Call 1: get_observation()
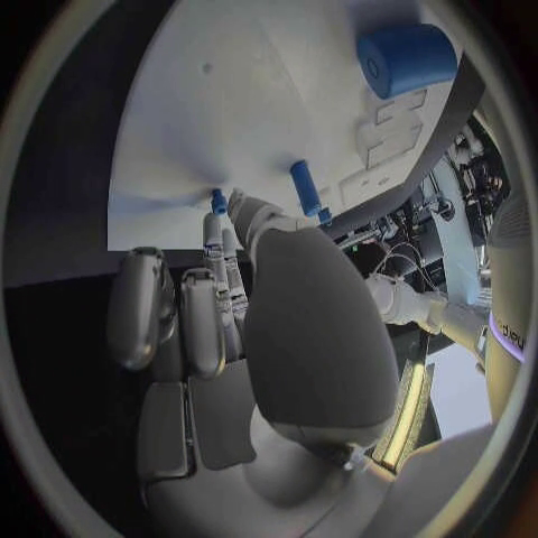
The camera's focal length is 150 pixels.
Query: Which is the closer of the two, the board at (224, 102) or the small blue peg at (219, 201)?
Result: the board
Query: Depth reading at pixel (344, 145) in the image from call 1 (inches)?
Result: 4.8 in
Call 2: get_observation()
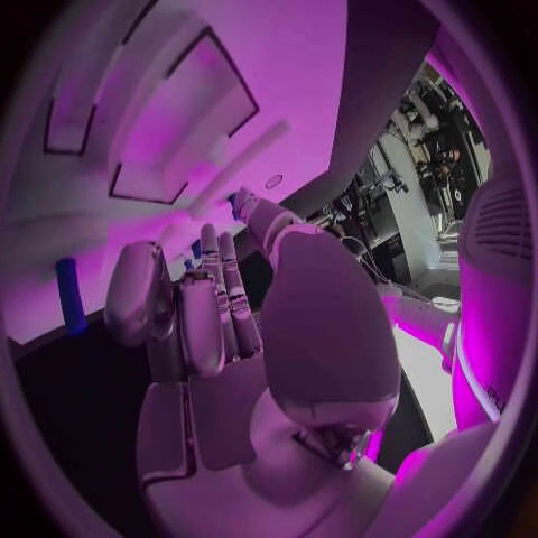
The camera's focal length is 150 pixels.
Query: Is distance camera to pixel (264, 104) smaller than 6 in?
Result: yep
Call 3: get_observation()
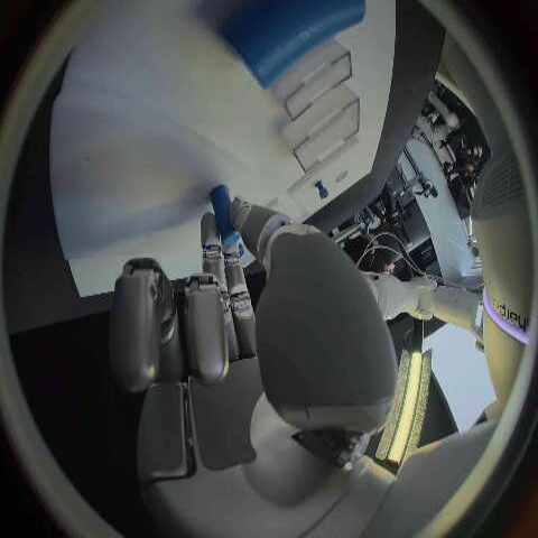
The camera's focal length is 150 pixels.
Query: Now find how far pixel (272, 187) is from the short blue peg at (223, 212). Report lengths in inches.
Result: 3.3 in
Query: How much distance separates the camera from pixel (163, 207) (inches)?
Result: 4.3 in
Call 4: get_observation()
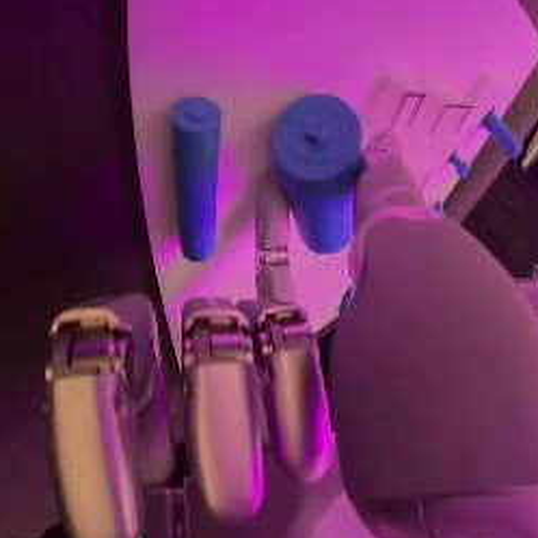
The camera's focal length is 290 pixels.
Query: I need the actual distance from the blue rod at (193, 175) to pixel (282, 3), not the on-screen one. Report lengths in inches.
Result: 2.0 in
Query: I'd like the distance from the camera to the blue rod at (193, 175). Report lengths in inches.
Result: 3.4 in
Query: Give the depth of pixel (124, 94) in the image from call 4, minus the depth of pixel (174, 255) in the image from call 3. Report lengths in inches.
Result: -4.2 in
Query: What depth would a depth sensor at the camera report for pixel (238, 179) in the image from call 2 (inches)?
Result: 4.7 in
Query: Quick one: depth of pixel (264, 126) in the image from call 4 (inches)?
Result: 4.2 in
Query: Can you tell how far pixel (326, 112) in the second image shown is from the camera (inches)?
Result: 3.8 in
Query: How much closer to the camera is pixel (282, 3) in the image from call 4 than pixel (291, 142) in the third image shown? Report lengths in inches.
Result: 1.3 in
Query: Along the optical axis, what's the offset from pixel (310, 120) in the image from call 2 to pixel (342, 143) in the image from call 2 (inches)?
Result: 2.3 in
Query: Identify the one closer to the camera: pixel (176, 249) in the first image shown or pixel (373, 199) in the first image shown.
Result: pixel (176, 249) in the first image shown
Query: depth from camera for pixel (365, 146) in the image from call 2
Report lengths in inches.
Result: 8.0 in
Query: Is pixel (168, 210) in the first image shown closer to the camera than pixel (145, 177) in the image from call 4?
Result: nope
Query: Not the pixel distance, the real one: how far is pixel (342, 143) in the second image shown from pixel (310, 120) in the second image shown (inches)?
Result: 3.7 in
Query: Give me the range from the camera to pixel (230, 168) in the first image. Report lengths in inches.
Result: 4.4 in
